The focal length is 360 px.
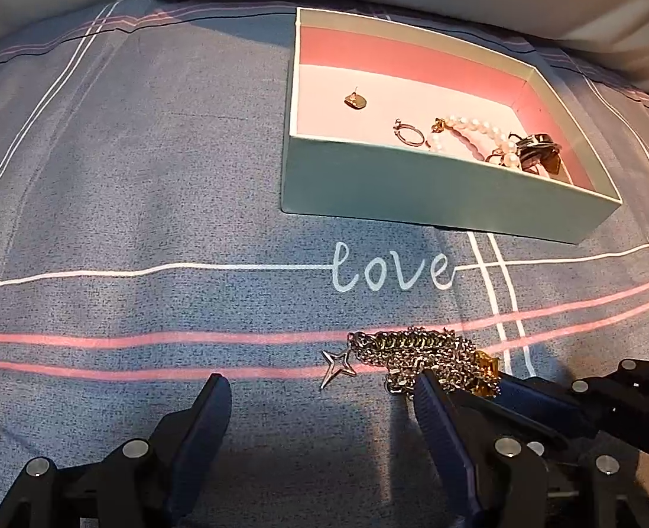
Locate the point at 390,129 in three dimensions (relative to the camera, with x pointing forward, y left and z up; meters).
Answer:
(0.221, -0.042, 0.087)

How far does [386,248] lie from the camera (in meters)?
0.170

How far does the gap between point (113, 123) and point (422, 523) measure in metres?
0.269

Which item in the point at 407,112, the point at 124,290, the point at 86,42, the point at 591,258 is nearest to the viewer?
the point at 124,290

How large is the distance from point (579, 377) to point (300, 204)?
168 millimetres

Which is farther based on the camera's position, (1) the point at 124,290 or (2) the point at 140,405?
(1) the point at 124,290

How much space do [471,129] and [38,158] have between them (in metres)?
0.288

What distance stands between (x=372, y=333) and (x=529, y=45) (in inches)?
17.09

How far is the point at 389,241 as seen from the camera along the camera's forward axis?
0.568 ft

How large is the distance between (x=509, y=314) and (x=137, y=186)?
200 mm

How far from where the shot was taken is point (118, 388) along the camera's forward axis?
11.6 centimetres

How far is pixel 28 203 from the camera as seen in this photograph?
0.512 ft

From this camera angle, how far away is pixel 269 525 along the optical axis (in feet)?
0.319

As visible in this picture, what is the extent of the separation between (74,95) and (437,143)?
273 millimetres

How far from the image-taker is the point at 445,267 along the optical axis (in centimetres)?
17.3

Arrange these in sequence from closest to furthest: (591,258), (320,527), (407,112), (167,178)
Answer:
1. (320,527)
2. (167,178)
3. (591,258)
4. (407,112)

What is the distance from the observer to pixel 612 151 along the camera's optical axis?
25.9 centimetres

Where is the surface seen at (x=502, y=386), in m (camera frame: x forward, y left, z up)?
(0.129, -0.073, -0.049)

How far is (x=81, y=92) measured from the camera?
0.701ft

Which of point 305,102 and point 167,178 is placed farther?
point 305,102

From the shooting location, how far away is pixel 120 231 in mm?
153

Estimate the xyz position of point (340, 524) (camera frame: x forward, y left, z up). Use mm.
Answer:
(101, -5, -88)

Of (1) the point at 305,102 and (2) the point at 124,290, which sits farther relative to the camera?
(1) the point at 305,102
